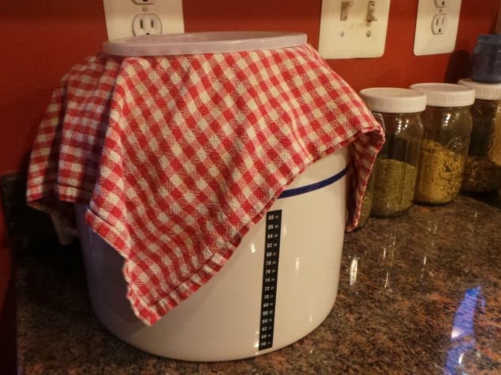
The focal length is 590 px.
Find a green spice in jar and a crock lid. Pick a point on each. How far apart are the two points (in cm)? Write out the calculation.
Green spice in jar: at (395, 148), depth ≈ 91.2 cm
Crock lid: at (202, 42), depth ≈ 51.5 cm
Gap across the image ≈ 28.2 cm
Depth gap = 91.2 - 51.5 = 39.7 cm
Straight-line distance = √(gap across the image² + depth gap²) = √(28.2² + 39.7²) = 48.7 cm
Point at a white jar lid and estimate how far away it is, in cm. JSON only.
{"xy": [393, 100], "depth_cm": 83.5}
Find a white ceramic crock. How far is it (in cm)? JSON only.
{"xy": [239, 280], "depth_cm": 56.2}
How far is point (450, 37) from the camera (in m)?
1.074
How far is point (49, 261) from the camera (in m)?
0.786
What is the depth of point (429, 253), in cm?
82.3
